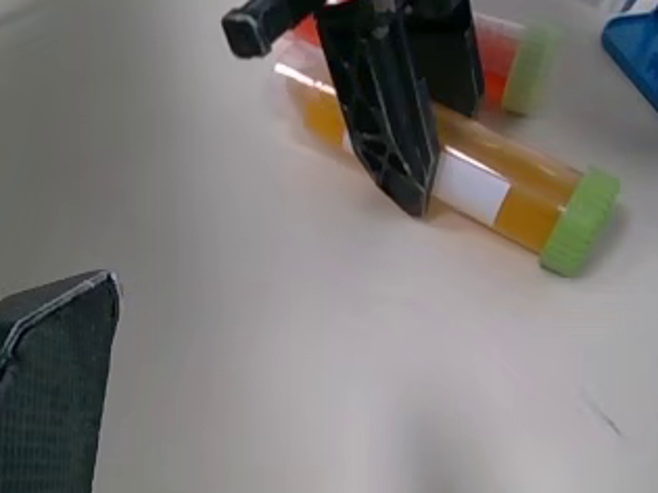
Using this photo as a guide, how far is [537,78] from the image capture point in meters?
0.298

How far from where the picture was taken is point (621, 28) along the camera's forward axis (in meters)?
0.340

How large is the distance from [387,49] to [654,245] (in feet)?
0.373

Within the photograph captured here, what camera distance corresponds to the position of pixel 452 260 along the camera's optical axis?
0.842 ft

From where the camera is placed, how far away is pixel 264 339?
23.0cm

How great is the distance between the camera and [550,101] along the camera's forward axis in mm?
317

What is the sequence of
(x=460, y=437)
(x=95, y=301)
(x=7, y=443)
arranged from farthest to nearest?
(x=460, y=437), (x=95, y=301), (x=7, y=443)

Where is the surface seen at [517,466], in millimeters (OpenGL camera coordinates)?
(47, -56, -210)

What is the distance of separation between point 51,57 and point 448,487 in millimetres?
207

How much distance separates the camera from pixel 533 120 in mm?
308

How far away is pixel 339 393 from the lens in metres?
0.220

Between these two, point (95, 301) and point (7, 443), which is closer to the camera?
point (7, 443)

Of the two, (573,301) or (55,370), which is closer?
(55,370)

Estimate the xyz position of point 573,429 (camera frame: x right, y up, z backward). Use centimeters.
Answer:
(6.4, -4.8, -21.9)

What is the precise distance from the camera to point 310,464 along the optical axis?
0.205m

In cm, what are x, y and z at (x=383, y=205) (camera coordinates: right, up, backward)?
(1.7, 1.3, -26.9)

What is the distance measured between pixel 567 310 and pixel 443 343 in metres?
0.041

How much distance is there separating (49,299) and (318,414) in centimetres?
13.8

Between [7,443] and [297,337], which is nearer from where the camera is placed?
[7,443]

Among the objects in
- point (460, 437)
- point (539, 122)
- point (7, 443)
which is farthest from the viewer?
point (539, 122)

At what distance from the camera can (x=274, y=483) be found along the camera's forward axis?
0.659ft

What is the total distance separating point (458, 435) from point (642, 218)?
11.2cm

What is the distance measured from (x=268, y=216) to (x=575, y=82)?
5.65 inches
